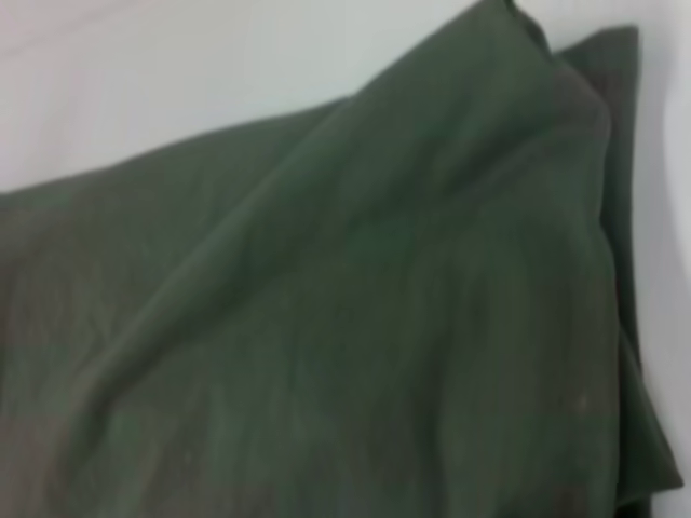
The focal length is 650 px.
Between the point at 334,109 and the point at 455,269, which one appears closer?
the point at 455,269

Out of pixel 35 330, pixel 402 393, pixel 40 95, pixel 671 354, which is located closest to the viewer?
pixel 671 354

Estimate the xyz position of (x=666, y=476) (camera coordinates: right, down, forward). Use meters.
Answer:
(0.091, 0.063, 0.192)

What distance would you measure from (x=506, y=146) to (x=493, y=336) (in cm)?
7.3

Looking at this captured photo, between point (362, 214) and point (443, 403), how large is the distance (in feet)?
0.285

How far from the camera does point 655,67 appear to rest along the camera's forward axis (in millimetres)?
235

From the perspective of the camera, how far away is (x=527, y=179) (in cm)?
24.6

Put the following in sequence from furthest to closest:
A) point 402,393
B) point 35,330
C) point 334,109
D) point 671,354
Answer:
point 35,330 → point 334,109 → point 402,393 → point 671,354

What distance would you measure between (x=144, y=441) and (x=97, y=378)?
0.052m

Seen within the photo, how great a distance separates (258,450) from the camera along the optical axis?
0.273 meters

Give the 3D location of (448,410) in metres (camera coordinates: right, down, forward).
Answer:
(0.034, 0.053, 0.232)

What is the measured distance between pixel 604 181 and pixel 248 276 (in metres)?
0.156

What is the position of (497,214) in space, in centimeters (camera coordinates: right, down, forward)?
(5.5, -1.8, 24.8)

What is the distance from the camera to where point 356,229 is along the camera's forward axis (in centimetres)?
27.7

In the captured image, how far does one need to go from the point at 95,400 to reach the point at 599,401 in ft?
0.828

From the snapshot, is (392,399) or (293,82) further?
(293,82)

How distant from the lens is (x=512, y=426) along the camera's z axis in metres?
0.216

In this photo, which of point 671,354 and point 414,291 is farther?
point 414,291

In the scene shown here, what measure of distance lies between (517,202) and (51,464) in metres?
0.272

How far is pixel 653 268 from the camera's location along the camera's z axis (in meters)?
0.211

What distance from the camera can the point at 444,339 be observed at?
240 mm

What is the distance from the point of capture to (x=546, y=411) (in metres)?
0.212

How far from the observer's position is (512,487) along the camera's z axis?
0.691ft
